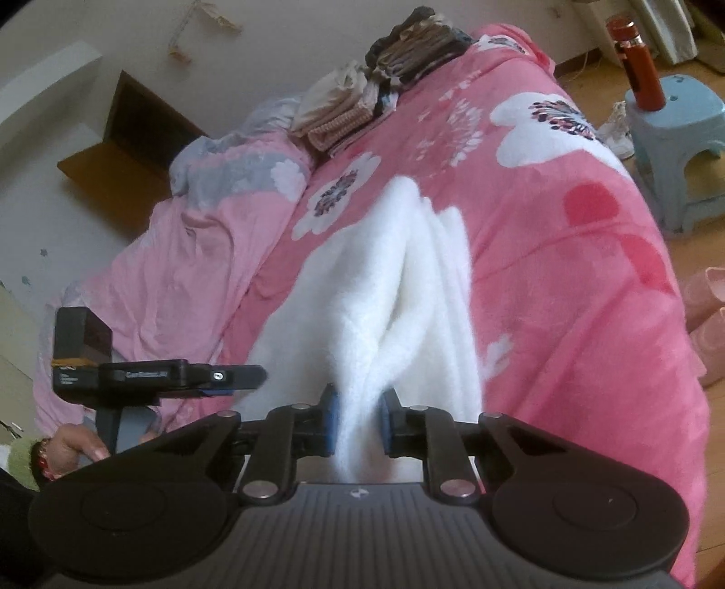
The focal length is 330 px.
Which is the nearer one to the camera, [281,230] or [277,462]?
[277,462]

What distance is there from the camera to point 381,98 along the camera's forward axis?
0.797 m

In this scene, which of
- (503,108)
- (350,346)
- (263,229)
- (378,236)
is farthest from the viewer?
(263,229)

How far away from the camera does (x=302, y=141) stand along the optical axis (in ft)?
2.989

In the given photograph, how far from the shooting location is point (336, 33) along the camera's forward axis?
132.8 centimetres

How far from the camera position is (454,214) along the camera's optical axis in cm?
27.8

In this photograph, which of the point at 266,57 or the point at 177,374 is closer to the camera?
the point at 177,374

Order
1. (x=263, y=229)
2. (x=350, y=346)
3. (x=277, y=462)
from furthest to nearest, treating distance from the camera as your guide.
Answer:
(x=263, y=229) > (x=350, y=346) > (x=277, y=462)

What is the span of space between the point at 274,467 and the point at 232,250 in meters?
0.736

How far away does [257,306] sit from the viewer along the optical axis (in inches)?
24.45

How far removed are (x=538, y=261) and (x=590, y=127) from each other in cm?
23.3

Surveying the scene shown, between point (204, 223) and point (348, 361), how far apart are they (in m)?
0.805

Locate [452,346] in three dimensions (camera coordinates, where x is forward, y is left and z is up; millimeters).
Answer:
(164, -46, -16)

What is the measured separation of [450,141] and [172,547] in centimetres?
49.0

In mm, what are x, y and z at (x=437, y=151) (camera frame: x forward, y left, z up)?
(424, -107, 227)

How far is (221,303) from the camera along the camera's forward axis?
2.292 feet

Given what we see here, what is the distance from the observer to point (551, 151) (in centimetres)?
24.9

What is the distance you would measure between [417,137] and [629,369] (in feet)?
1.636

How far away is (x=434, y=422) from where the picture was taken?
8.8 cm

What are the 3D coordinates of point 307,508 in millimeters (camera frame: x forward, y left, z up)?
(54, 10, -36)

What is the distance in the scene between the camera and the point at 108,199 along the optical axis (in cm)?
203.7

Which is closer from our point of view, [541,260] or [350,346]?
[350,346]

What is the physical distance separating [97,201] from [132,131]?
0.647 metres
